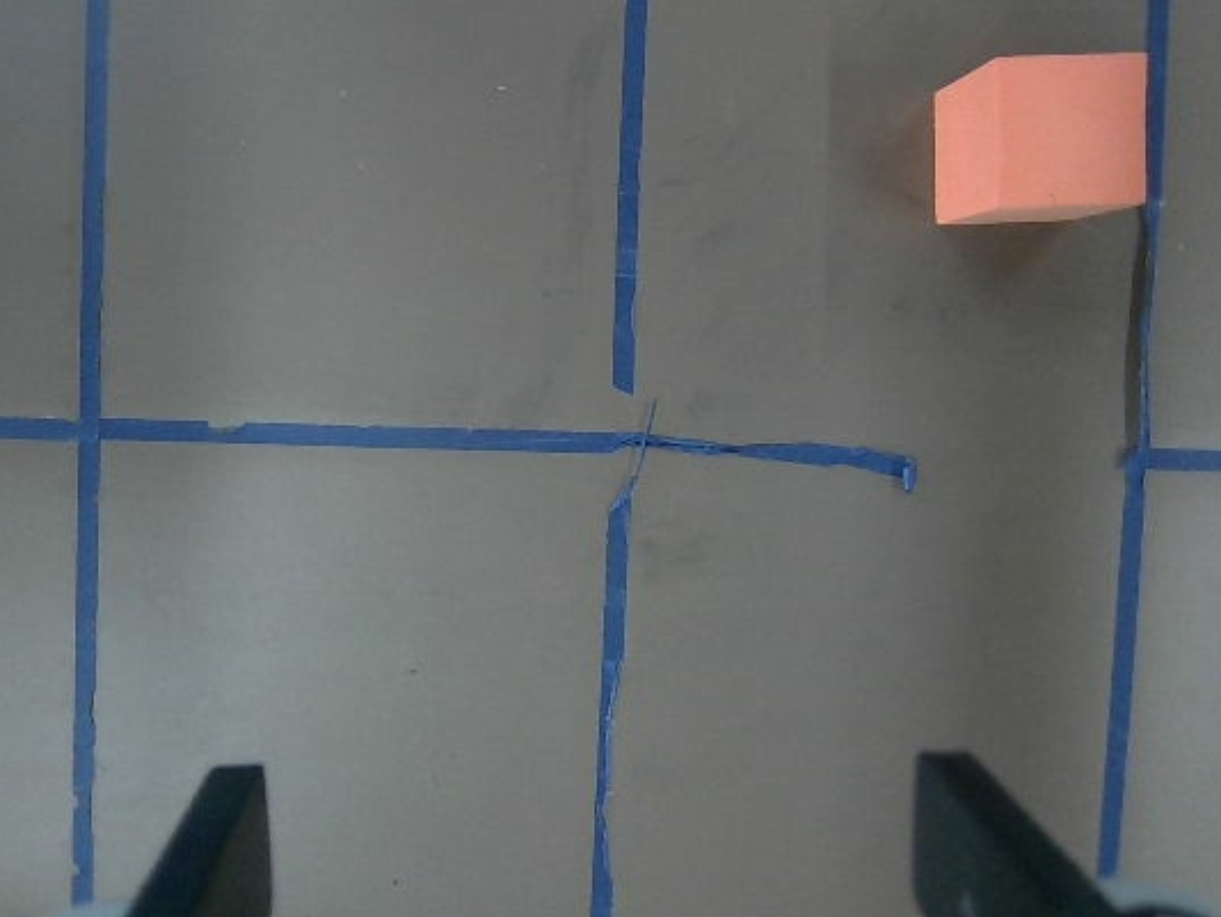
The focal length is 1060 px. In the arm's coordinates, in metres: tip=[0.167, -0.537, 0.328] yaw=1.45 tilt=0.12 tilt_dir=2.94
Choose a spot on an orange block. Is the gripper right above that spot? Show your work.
Orange block: pixel (1036, 133)
Where the gripper would land: (533, 536)
Gap right in the image: about 0.206 m
Gap up in the image: about 0.165 m
Image right, in the arm's axes = (cos(yaw), sin(yaw)) = (cos(1.45), sin(1.45)) = (0.121, 0.993)
Image up, in the arm's axes = (-sin(yaw), cos(yaw)) = (-0.993, 0.121)
Move = gap right * image right + gap up * image up = 0.206 * (0.121, 0.993) + 0.165 * (-0.993, 0.121) = (-0.139, 0.225) m
Target = tip + move = (0.167, -0.537) + (-0.139, 0.225) = (0.028, -0.312) m
Length of the move = sqrt((-0.139)^2 + 0.225^2) = 0.264 m
Lined up (within 0.02 m)? 0.264 >= 0.02, so no
